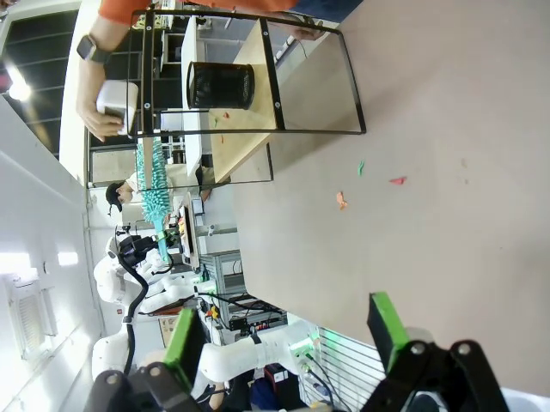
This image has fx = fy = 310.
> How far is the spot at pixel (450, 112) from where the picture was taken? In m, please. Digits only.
0.33
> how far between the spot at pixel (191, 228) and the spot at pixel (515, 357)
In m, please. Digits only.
2.23
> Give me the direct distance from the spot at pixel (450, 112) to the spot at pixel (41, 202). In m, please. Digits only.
4.03
